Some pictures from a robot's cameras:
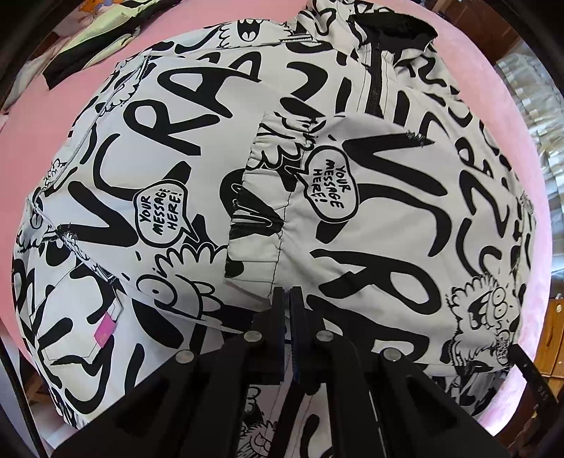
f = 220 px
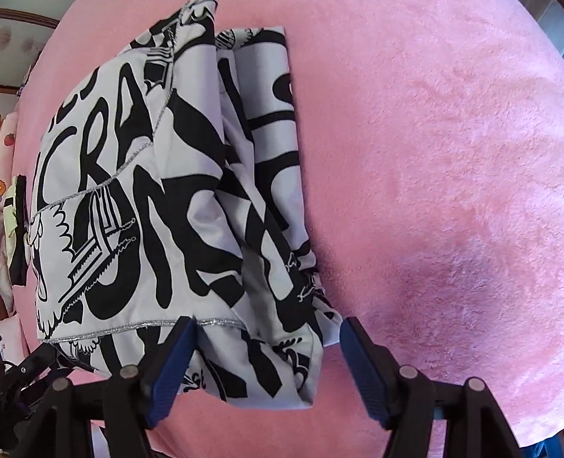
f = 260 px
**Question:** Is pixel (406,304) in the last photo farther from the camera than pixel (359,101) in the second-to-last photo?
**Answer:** no

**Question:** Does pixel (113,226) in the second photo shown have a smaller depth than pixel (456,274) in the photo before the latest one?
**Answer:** no

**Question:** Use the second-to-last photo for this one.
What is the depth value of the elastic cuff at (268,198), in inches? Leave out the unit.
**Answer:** 5.0

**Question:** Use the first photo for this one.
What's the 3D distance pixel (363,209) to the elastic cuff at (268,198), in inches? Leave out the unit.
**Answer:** 2.6

